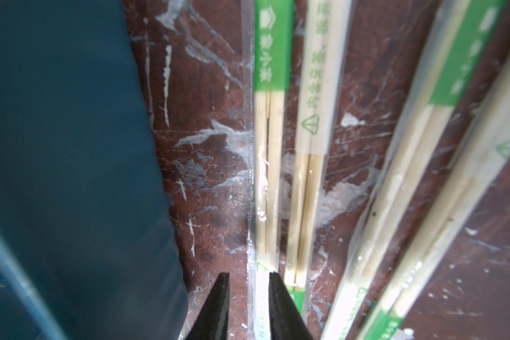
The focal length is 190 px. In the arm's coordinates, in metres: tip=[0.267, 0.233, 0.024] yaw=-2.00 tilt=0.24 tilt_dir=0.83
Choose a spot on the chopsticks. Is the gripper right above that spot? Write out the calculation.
Chopsticks: pixel (268, 177)
Going straight down, the gripper lands at: (253, 264)
Offset right in the picture: about 0.006 m
Offset up in the picture: about 0.048 m
Picture right, in the arm's axes = (cos(yaw), sin(yaw)) = (cos(-2.00), sin(-2.00)) = (-0.416, -0.909)
Picture up, in the arm's axes = (-sin(yaw), cos(yaw)) = (0.909, -0.416)
Move = offset right * picture right + offset up * picture up = 0.006 * (-0.416, -0.909) + 0.048 * (0.909, -0.416) = (0.041, -0.025) m
Target = tip + move = (0.267, 0.233) + (0.041, -0.025) = (0.308, 0.208) m
Distance to move = sqrt(0.041^2 + (-0.025)^2) = 0.048 m
Lined up (within 0.02 m)? 0.048 >= 0.02, so no
